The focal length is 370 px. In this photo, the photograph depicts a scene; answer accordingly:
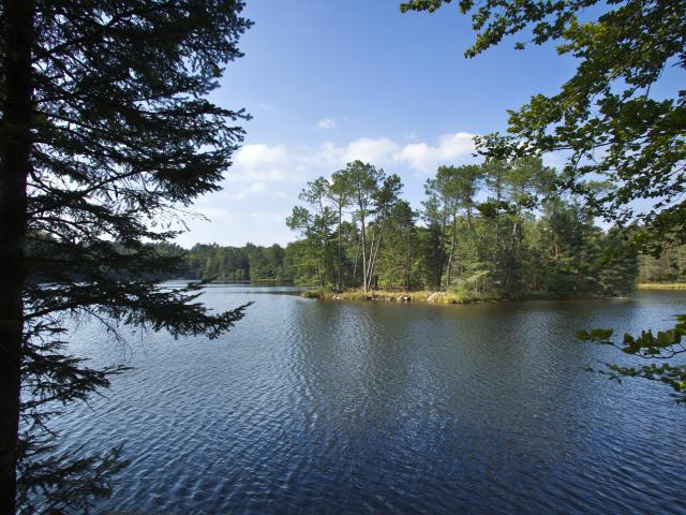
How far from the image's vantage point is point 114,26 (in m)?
4.66

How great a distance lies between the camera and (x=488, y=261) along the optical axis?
136 feet

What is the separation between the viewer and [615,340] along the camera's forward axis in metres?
21.9

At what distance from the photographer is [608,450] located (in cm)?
931

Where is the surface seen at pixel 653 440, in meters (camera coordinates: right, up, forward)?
(8.24, -4.86, 9.74)

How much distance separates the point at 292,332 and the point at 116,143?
21235 mm

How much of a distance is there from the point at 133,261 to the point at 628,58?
5.94 meters

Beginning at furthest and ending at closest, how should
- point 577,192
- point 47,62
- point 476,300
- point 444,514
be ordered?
point 476,300, point 444,514, point 47,62, point 577,192

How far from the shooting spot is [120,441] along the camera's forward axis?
32.6 feet

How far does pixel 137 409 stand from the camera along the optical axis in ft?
39.7

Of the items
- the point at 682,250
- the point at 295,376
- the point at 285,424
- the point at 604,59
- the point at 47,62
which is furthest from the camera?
the point at 682,250

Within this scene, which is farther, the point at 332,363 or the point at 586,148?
the point at 332,363

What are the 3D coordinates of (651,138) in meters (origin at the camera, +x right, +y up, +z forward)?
(2.55, 0.98, 3.04)

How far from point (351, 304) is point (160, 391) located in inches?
1113

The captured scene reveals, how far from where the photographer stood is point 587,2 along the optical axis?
3.45 m

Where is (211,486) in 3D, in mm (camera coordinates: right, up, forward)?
(-2895, -5046, 8086)

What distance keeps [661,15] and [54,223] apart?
7058mm

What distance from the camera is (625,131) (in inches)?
119

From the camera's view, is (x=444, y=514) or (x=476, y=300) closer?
(x=444, y=514)

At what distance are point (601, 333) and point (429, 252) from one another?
5118 cm

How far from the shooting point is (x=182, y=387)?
1416 cm

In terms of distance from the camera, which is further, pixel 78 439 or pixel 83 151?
pixel 78 439

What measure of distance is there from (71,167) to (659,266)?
87801mm
